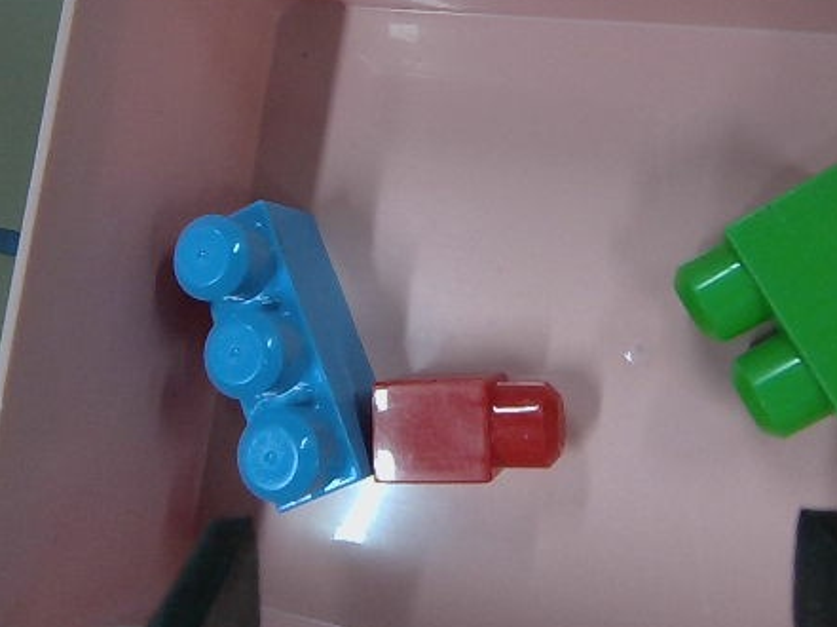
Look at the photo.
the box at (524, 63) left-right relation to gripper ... Right.
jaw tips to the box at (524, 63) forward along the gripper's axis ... 160 millimetres.
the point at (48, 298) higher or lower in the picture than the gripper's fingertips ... Higher.
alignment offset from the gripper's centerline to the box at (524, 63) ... 12 millimetres to the right, then 98 millimetres up.
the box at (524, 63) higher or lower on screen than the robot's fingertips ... Higher.
